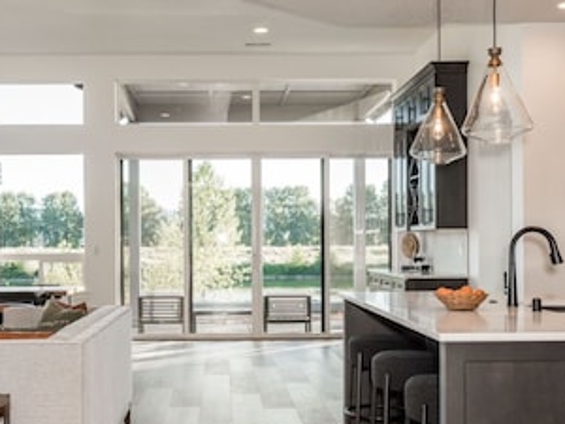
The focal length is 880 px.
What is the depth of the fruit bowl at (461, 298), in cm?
392.8
